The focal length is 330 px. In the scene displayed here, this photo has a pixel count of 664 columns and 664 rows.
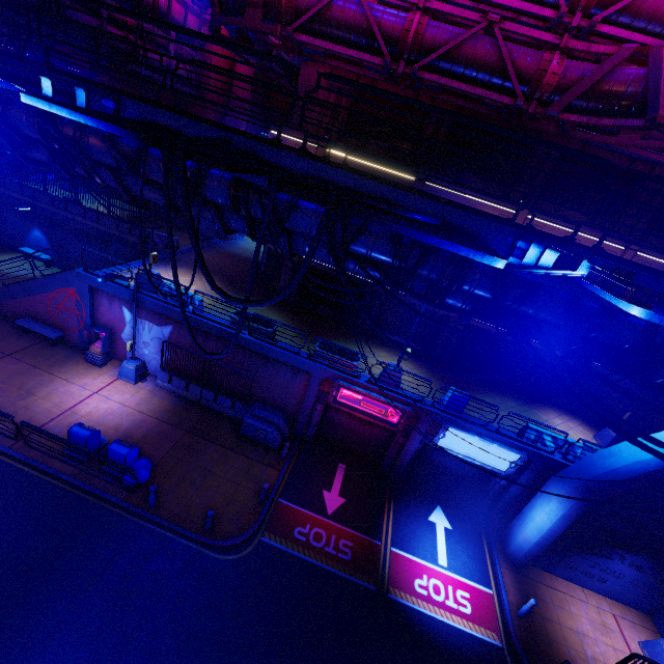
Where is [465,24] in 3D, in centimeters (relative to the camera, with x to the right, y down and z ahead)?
(541, -1249, 1348)

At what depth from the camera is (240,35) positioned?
17344 millimetres

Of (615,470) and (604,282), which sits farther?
(615,470)

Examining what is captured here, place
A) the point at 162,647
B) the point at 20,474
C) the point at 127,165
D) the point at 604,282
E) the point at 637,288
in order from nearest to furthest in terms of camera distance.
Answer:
the point at 637,288
the point at 604,282
the point at 127,165
the point at 162,647
the point at 20,474

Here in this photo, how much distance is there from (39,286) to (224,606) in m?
17.5

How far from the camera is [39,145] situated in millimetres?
8703

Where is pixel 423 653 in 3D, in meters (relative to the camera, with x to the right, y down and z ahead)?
(3.05, 10.66, 11.02)

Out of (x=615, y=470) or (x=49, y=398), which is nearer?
(x=615, y=470)

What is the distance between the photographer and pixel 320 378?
50.7 ft

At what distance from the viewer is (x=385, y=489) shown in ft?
53.7

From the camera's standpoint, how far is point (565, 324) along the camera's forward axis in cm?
646

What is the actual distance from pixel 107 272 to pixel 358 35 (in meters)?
16.1

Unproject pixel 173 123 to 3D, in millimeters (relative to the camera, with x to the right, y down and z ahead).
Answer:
(-2874, -3779, 6031)

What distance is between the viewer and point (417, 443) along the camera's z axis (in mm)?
15617

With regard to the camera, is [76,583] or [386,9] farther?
[386,9]

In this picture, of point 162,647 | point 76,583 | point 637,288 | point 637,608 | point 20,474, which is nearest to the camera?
point 637,288

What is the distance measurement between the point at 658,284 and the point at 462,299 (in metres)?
3.50

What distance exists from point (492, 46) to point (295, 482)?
1888cm

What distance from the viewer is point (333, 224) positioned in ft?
23.3

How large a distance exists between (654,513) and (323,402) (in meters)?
13.5

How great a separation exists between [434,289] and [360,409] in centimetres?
877

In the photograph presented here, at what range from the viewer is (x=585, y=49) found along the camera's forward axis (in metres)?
11.1

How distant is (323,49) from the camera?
1351 centimetres
